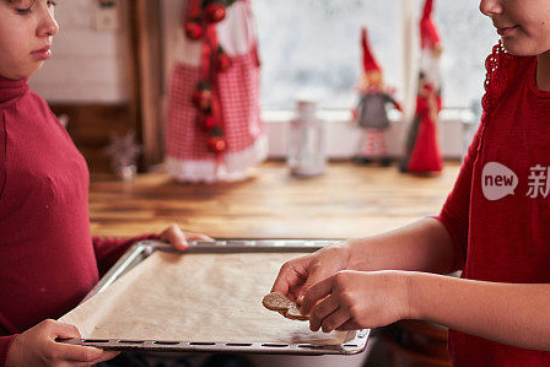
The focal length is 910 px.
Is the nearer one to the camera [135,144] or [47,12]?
[47,12]

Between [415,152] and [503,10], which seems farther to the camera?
[415,152]

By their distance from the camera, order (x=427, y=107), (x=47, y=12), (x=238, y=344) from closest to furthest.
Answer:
(x=238, y=344), (x=47, y=12), (x=427, y=107)

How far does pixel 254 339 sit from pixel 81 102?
1.69m

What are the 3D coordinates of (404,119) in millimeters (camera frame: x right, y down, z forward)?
(408, -201, 2874)

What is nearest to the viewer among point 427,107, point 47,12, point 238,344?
point 238,344

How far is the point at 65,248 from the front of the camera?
1429 mm

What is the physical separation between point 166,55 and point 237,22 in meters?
0.32

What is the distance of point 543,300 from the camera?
105cm

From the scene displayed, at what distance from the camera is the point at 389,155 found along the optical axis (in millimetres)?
2886

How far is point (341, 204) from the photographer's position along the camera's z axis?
2409 millimetres

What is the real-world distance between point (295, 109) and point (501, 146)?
1.53m

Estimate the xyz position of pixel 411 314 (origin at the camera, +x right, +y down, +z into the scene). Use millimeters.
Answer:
(163, 157, 1090)

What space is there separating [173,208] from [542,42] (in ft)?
4.64

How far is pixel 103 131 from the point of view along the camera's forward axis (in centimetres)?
277

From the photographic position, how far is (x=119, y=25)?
2.71m

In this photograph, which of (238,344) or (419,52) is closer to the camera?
(238,344)

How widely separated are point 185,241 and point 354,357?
0.89 m

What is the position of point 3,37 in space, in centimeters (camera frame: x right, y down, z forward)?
(-41, -22, 135)

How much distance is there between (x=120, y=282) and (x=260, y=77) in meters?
1.59

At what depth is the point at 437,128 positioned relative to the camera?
107 inches

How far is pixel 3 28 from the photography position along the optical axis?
1353 mm

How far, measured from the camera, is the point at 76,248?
1.46 meters
